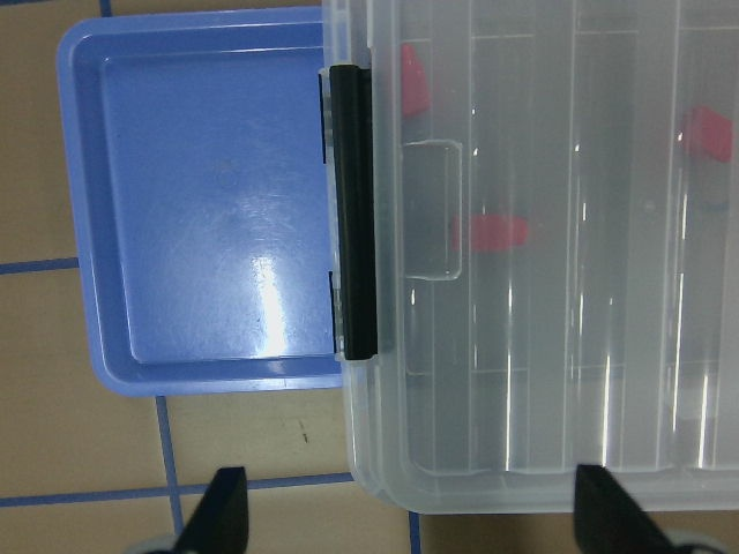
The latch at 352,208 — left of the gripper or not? yep
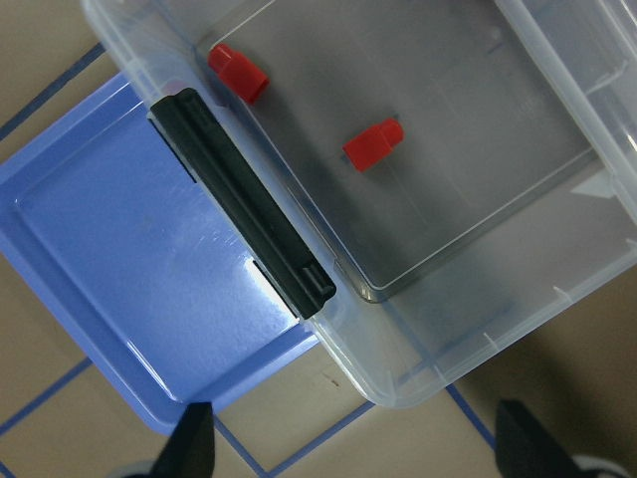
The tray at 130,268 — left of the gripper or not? yep
